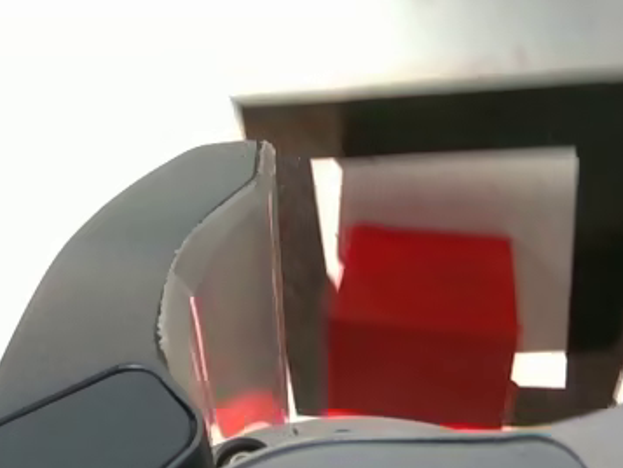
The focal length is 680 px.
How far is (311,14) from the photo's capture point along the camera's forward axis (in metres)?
0.15

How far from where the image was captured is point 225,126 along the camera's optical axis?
0.17m

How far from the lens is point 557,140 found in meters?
0.16

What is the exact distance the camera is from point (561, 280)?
17.9 centimetres

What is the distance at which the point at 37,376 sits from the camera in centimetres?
7.3

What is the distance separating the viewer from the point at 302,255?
0.19m

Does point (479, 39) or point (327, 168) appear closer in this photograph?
point (479, 39)

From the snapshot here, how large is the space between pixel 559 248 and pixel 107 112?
121 mm

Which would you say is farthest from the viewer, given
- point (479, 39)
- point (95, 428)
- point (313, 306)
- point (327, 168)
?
point (313, 306)

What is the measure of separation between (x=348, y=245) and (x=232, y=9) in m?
0.06

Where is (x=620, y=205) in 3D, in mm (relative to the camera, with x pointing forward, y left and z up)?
(166, -73, 7)

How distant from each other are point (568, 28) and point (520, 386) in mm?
101

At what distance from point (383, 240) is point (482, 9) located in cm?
6.0

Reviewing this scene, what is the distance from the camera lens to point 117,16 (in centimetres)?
16.3

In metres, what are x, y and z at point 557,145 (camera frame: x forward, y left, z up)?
(0.161, -0.057, 0.020)

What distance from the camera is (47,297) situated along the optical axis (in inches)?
3.26

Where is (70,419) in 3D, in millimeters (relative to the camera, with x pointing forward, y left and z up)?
(68, 24, -19)

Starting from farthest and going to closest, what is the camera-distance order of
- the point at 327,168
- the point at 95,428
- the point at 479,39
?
the point at 327,168 → the point at 479,39 → the point at 95,428

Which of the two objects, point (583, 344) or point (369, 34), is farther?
point (583, 344)

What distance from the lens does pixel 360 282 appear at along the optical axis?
0.16m

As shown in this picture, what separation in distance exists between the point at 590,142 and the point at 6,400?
0.14 m

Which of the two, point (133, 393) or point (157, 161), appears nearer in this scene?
point (133, 393)
